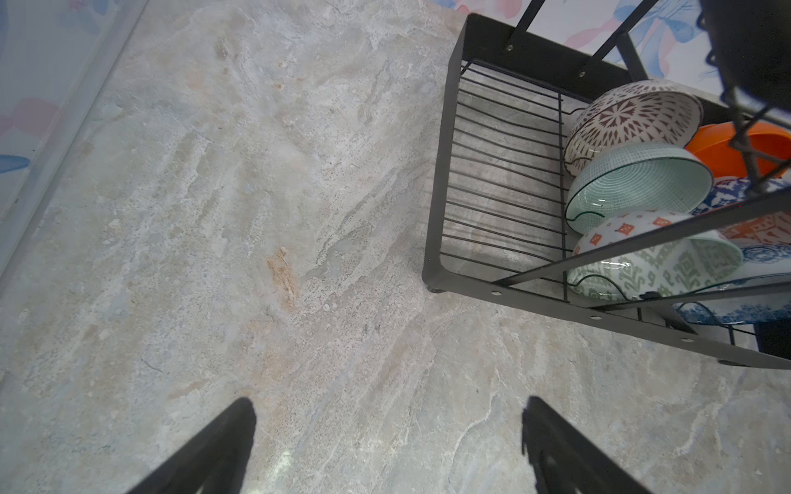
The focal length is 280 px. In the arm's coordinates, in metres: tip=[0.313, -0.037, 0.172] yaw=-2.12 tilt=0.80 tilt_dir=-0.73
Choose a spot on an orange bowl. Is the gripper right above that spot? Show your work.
Orange bowl: pixel (718, 132)
Going straight down, the gripper lands at: (353, 374)
Gap right in the image ≈ 0.368 m
Gap up in the image ≈ 0.219 m
Image right, in the arm's axes = (cos(yaw), sin(yaw)) = (cos(-2.12), sin(-2.12)) = (-0.522, -0.853)
Image up, in the arm's axes = (-sin(yaw), cos(yaw)) = (0.853, -0.522)
Move = gap right × image right + gap up × image up = 0.368 × (-0.522, -0.853) + 0.219 × (0.853, -0.522) = (-0.005, -0.428) m
Goal = tip + move = (0.313, -0.037) + (-0.005, -0.428) = (0.308, -0.465) m
Distance to move = √((-0.005)² + (-0.428)²) = 0.428 m
Lined up (within 0.02 m)? 0.428 ≥ 0.02, so no
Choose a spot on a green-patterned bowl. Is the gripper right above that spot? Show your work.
Green-patterned bowl: pixel (644, 175)
Going straight down, the gripper lands at: (353, 374)
Gap right in the image ≈ 0.292 m
Gap up in the image ≈ 0.179 m
Image right, in the arm's axes = (cos(yaw), sin(yaw)) = (cos(-2.12), sin(-2.12)) = (-0.522, -0.853)
Image up, in the arm's axes = (-sin(yaw), cos(yaw)) = (0.853, -0.522)
Move = gap right × image right + gap up × image up = 0.292 × (-0.522, -0.853) + 0.179 × (0.853, -0.522) = (0.000, -0.343) m
Goal = tip + move = (0.313, -0.037) + (0.000, -0.343) = (0.313, -0.380) m
Distance to move = √(0.000² + (-0.343)²) = 0.343 m
Lined up (within 0.02 m)? 0.343 ≥ 0.02, so no
